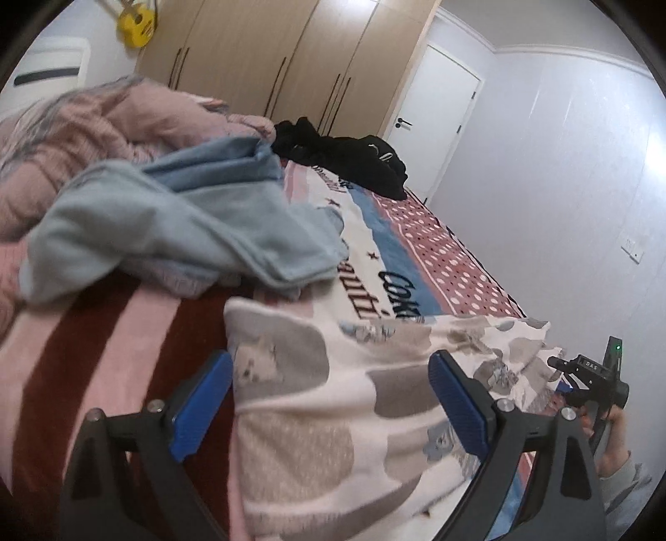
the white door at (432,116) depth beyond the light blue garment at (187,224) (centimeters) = 195.5
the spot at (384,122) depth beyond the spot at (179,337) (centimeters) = 151.3
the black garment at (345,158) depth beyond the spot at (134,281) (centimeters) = 66.6
